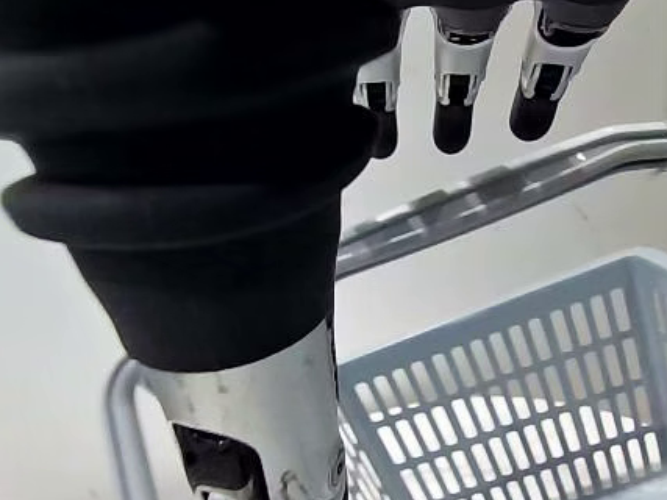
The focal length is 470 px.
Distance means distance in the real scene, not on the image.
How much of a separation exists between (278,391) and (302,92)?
5.8cm

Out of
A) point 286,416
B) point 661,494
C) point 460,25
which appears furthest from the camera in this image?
point 661,494

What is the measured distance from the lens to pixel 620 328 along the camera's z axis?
33.2 cm

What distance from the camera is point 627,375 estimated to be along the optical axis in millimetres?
333

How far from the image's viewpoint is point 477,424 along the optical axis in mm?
318

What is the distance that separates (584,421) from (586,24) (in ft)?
0.990

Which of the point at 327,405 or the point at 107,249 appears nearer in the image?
the point at 107,249

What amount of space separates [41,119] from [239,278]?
0.110 ft

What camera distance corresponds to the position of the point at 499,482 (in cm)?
32.5

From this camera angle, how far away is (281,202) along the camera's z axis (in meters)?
0.062

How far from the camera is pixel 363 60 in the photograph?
72 mm

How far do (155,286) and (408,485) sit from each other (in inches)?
13.12

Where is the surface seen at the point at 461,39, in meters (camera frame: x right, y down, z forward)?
(0.044, -0.073, 0.159)

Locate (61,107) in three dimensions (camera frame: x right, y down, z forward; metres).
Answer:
(-0.035, -0.019, 0.066)

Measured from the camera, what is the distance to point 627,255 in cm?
31.8

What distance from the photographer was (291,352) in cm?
9.1

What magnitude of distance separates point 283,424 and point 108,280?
0.151ft

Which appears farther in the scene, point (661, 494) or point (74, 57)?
point (661, 494)

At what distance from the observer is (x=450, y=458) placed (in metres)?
0.326

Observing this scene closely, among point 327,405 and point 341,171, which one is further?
point 327,405

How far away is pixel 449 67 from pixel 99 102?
0.144 metres

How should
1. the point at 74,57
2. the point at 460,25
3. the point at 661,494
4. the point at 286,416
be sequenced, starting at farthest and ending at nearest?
the point at 661,494 → the point at 460,25 → the point at 286,416 → the point at 74,57

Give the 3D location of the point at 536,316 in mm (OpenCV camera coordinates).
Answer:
(150, 49, 335)
